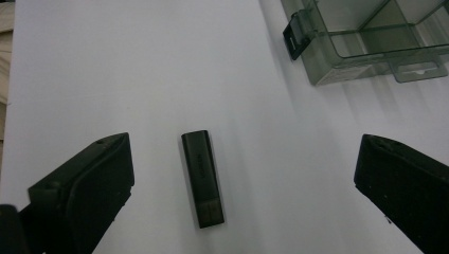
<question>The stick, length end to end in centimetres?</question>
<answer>6 centimetres</answer>
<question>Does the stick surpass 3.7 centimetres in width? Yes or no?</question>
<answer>No</answer>
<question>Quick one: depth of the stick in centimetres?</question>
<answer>15 centimetres</answer>
